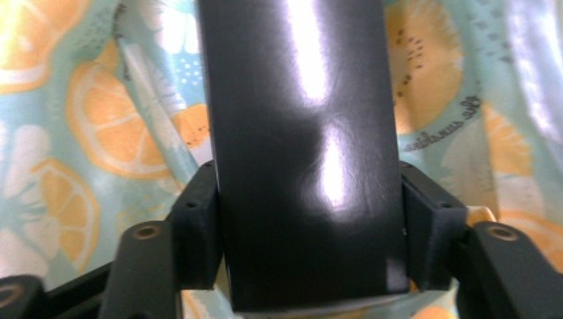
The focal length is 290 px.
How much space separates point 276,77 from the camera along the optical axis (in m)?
0.076

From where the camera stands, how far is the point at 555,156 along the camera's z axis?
2.67 inches

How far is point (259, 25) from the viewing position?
75 millimetres

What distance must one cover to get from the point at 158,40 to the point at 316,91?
3.13 inches

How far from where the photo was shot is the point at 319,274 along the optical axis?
79 millimetres

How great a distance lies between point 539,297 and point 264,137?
63mm

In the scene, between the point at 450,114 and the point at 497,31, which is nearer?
the point at 497,31

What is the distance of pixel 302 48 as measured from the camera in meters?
0.076

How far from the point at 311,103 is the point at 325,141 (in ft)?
0.036

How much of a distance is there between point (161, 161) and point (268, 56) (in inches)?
2.15

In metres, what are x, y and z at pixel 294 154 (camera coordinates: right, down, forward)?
(0.004, -0.001, 0.078)

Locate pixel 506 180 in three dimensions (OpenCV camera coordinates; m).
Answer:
(0.062, 0.006, 0.078)

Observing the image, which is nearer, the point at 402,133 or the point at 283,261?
the point at 283,261

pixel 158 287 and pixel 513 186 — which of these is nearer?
pixel 158 287

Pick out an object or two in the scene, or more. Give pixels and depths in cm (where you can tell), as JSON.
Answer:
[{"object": "black box", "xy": [299, 133], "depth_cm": 7.8}, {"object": "cloth", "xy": [80, 113]}]

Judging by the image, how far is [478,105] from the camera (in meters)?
0.084

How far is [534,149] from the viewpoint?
0.232 ft

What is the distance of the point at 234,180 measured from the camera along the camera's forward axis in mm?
79
